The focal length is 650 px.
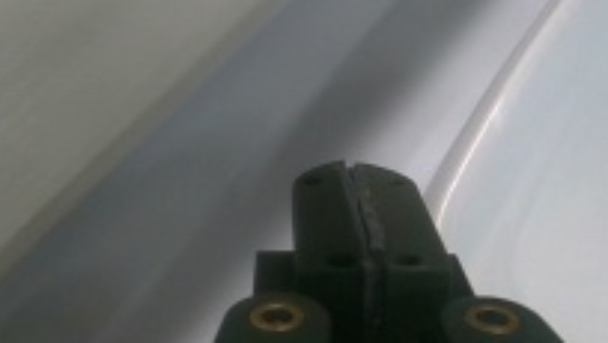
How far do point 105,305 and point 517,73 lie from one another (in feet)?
0.428

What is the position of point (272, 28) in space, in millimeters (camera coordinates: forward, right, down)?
(190, -9, -40)

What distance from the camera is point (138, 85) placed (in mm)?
162

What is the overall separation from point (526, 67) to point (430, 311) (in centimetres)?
12.6

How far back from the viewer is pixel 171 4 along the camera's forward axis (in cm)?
17.3

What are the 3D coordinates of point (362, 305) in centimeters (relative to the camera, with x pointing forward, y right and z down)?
(8.7, 0.8, 1.8)

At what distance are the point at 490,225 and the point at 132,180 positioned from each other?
0.308ft

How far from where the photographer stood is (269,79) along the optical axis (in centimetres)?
18.3

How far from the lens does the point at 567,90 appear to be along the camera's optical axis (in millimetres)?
190

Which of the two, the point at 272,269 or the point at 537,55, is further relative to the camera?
the point at 537,55

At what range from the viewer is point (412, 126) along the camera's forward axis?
0.596 ft

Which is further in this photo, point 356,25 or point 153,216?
point 356,25

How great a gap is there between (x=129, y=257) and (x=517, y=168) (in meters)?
0.106

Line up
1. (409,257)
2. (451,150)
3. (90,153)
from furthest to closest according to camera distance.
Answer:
1. (451,150)
2. (90,153)
3. (409,257)

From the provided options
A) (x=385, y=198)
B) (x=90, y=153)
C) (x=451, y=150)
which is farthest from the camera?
(x=451, y=150)

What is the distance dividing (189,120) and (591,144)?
113 millimetres

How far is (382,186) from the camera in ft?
0.392

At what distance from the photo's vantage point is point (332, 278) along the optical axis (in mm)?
87

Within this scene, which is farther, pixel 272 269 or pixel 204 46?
pixel 204 46

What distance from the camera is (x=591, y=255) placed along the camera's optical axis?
17.2 cm

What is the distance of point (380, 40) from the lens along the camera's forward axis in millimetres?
193

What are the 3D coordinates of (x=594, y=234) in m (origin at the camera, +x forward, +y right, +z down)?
(0.175, 0.079, 0.017)

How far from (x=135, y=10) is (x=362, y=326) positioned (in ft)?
0.384
